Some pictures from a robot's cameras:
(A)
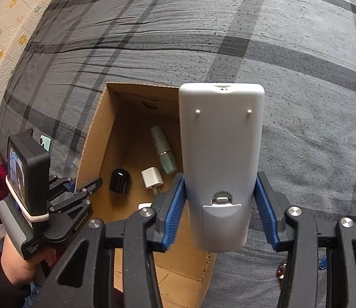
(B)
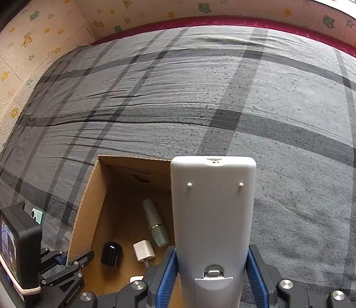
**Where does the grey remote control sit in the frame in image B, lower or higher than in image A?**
lower

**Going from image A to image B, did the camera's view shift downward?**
no

